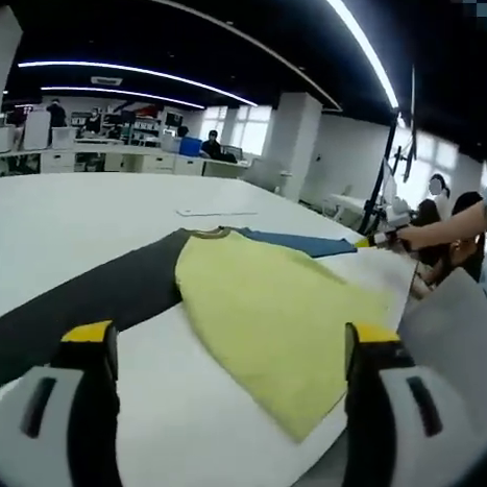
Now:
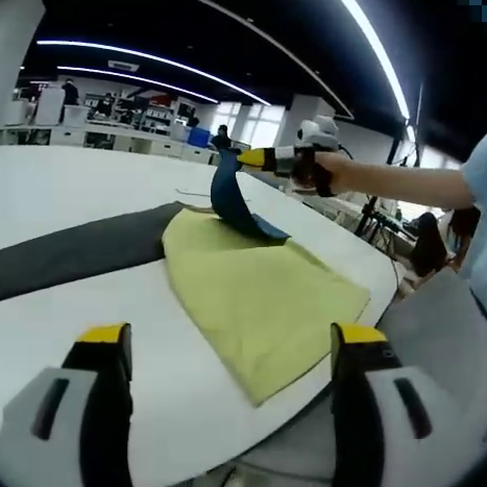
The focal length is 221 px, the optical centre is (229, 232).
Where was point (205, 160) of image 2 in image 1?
[199, 169]
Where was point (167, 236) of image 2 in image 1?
[179, 273]
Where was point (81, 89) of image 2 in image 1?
[67, 108]
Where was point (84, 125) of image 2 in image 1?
[74, 146]
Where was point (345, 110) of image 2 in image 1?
[333, 103]
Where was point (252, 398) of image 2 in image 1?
[294, 436]
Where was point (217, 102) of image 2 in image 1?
[203, 108]
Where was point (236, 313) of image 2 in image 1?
[265, 352]
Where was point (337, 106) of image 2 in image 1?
[325, 101]
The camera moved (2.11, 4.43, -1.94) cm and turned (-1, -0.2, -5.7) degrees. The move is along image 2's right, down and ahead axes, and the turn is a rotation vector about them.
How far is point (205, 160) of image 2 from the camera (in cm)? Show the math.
Same point in image 1: (199, 169)
Lens distortion: small
With the camera's turn undone = (199, 169) rotated by (1, 0.2, 5.7) degrees = (206, 162)
Disparity in y = 162 - 160 = 2 px, too small to triangulate
Depth ~ 265.6 cm
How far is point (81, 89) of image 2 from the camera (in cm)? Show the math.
Same point in image 1: (67, 108)
Lens distortion: too large to triangulate
Depth ~ 419.2 cm
